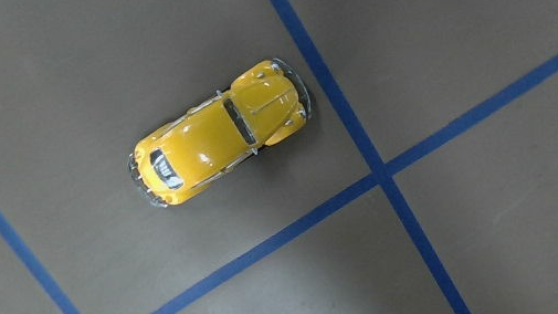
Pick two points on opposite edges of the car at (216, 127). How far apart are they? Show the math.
Actual size ≈ 4.2 cm
Endpoints: (201, 104), (239, 163)
Size in the image = √((239 − 201)² + (163 − 104)²) = 70 px
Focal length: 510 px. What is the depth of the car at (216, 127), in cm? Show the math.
Depth = focal length × actual size / size in the image = 510 × 4.2 / 70 = 30.6 cm
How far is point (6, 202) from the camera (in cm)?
35.3
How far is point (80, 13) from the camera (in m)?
0.326
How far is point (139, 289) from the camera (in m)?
0.371
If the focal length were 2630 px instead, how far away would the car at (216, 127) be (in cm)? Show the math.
Depth = focal length × actual size / size in the image = 2630 × 4.2 / 70 = 157.8 cm
